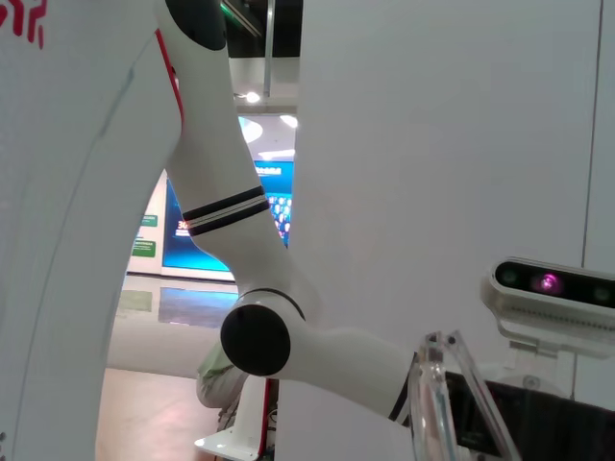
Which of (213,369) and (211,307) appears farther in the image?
(211,307)

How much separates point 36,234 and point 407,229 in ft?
1.882

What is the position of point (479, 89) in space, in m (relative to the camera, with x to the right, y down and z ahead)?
(0.212, -0.185, 0.754)

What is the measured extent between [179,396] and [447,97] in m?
2.077

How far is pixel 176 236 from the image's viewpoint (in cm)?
484.8

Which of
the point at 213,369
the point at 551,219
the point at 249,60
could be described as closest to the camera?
the point at 551,219

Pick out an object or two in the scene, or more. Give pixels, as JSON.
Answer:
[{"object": "glasses", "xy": [432, 404]}]

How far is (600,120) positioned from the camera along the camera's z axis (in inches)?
27.95

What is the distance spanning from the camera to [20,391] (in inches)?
9.84

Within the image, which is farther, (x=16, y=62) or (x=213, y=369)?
(x=213, y=369)

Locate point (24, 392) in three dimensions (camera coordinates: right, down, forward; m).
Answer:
(-0.125, 0.069, 0.253)

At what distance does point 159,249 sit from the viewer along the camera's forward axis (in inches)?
192.47

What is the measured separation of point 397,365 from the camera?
0.475 meters

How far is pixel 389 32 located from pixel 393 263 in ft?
1.029

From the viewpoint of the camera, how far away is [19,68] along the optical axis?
21.9 cm

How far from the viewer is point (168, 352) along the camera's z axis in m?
2.919

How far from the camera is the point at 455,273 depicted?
2.451ft

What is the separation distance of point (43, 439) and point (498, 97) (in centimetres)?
65.2
